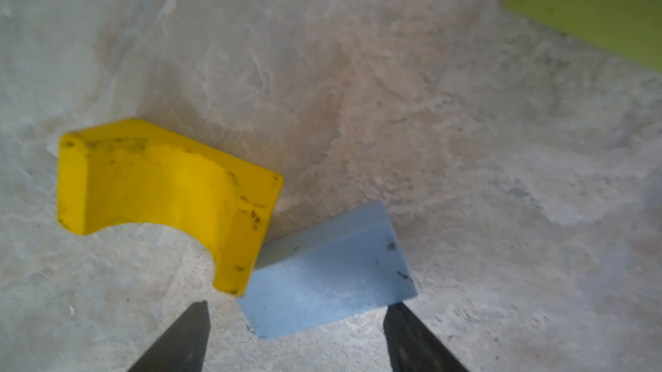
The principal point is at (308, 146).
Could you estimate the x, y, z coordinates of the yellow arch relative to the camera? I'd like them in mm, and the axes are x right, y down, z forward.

(-45, 8, 88)

